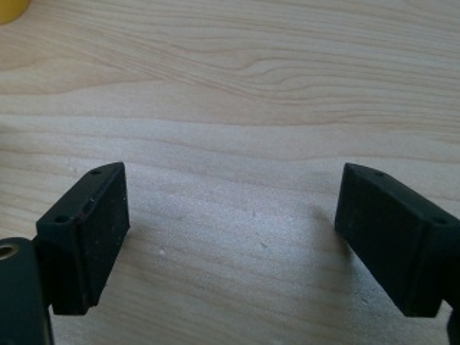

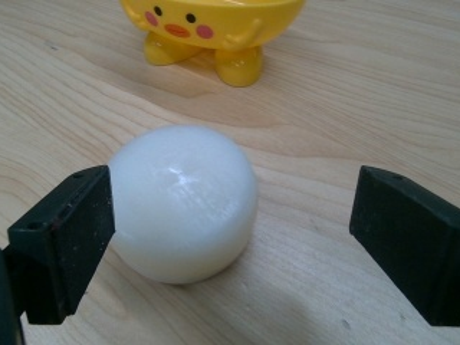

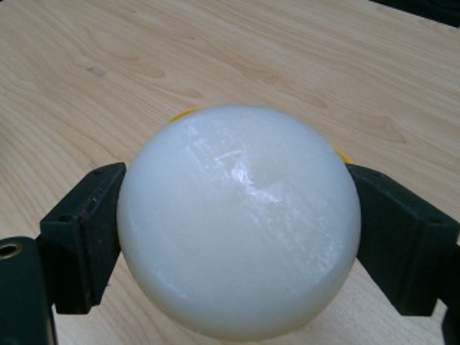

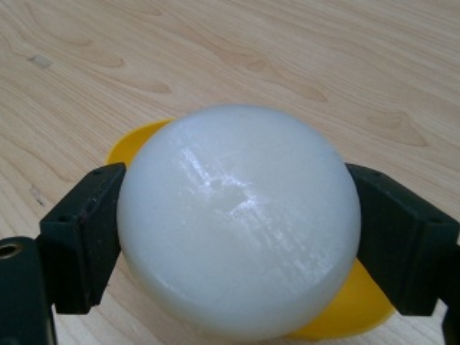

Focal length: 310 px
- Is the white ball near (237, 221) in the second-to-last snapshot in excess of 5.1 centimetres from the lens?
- Yep.
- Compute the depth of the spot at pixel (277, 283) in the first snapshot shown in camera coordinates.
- Its depth is about 9.9 centimetres.
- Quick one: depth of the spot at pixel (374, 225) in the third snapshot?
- The camera is 8.6 centimetres from the spot at pixel (374, 225) in the third snapshot.
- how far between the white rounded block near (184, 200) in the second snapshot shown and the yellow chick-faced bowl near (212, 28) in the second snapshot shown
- 10.4 centimetres or so.
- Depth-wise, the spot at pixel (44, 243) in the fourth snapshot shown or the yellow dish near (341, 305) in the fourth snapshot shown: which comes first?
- The spot at pixel (44, 243) in the fourth snapshot shown is nearer.
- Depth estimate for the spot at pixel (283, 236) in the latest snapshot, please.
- Looks like 7.2 centimetres.
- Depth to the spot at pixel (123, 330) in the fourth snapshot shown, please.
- About 15.3 centimetres from the camera.
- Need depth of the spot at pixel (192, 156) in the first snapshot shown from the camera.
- I'd say 12.0 centimetres.
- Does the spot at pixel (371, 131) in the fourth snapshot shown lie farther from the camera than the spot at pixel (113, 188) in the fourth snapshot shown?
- Yep.
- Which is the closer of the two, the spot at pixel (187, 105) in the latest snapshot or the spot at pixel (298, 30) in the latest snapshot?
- Closer: the spot at pixel (187, 105) in the latest snapshot
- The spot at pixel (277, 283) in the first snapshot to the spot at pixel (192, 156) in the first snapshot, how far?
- It's about 5.5 centimetres.
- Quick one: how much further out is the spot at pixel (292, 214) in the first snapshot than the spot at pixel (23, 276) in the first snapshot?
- Just about 6.0 centimetres.
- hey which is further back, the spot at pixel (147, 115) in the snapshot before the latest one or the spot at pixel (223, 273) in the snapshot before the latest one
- My answer is the spot at pixel (147, 115) in the snapshot before the latest one.
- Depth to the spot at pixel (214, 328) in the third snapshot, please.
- Somewhere near 6.9 centimetres.
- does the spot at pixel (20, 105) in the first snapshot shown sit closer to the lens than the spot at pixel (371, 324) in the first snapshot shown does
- Nope.
